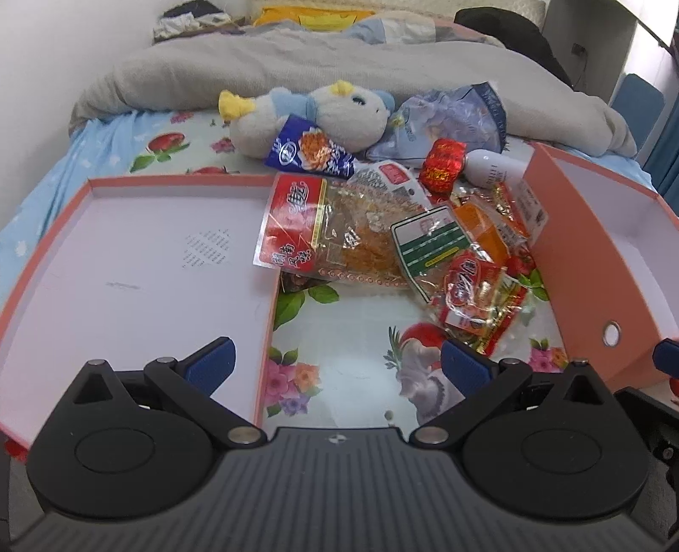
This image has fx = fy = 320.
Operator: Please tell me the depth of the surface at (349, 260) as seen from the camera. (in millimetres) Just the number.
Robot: 290
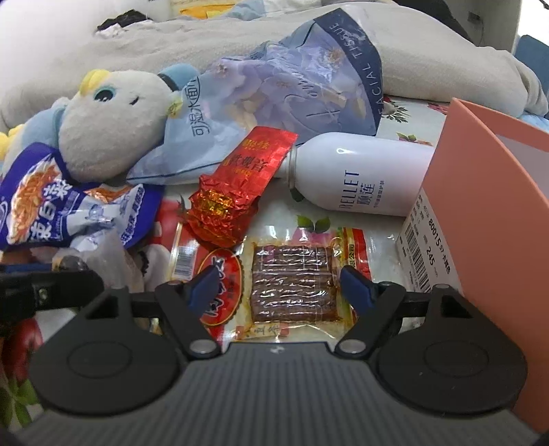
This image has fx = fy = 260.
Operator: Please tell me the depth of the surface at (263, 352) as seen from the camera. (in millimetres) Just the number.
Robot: 54
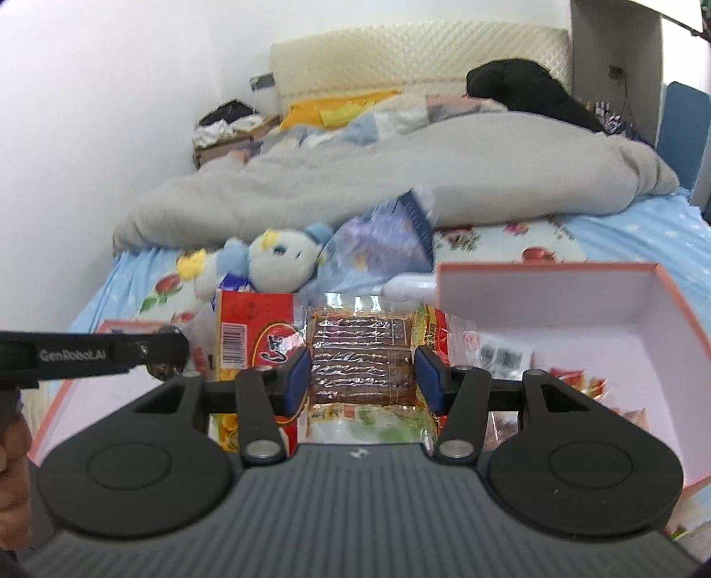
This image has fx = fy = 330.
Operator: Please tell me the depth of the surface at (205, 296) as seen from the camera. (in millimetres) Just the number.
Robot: 529
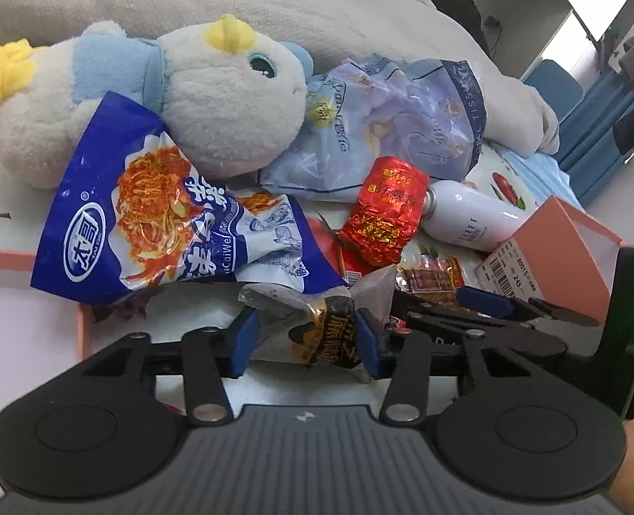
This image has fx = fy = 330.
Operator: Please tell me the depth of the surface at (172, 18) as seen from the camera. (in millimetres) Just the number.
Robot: 243
